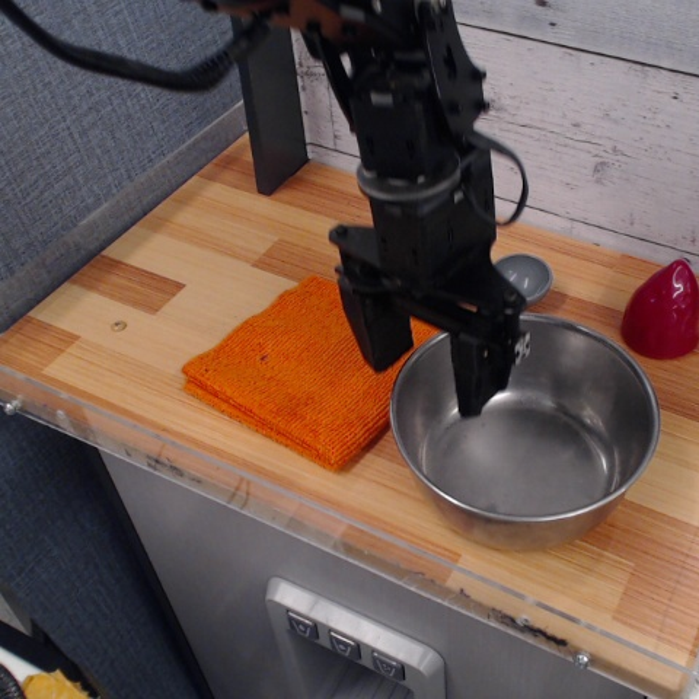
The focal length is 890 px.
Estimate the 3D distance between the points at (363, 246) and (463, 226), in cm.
4.9
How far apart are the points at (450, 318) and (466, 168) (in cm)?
6.2
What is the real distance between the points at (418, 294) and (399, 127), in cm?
8.7
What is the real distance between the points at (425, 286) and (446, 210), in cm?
3.2
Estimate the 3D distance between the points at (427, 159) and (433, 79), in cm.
3.2
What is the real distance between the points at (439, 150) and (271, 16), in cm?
8.2
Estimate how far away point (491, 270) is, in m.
0.36
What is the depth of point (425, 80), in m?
0.31
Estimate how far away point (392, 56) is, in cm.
33.3
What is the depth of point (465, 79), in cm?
31.9
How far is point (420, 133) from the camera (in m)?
0.31
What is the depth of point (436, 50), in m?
0.29
